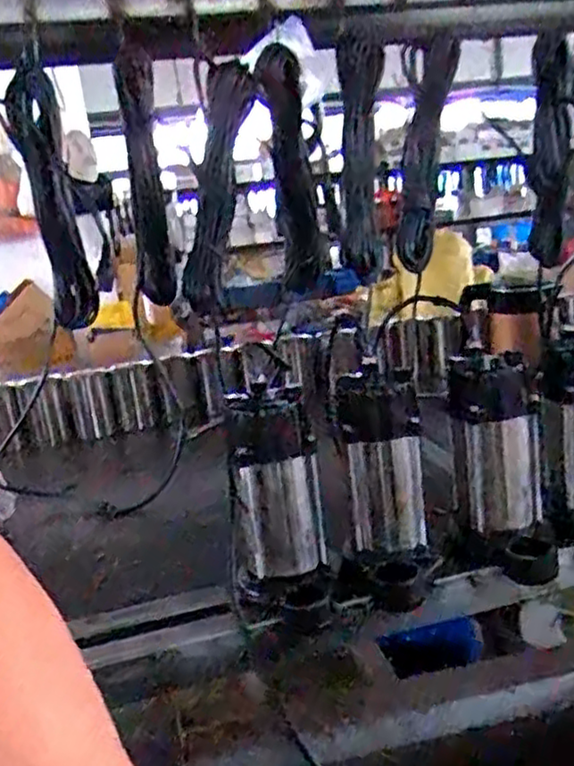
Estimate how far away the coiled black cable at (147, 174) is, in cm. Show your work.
Endpoints: (130, 44), (160, 305)
Physical span ~ 36.7 cm
Span in the image = sqrt((160 - 130)**2 + (305 - 44)**2) = 263 px
Focal length ~ 710 px
Depth = focal length * physical span / span in the image = 710 * 36.7 / 263 = 99.1 cm
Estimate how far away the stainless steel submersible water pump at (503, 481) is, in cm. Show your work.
Endpoints: (478, 349), (513, 580)
Physical span ~ 27.3 cm
Span in the image = sqrt((513 - 478)**2 + (580 - 349)**2) = 234 px
Depth = focal length * physical span / span in the image = 710 * 27.3 / 234 = 82.8 cm
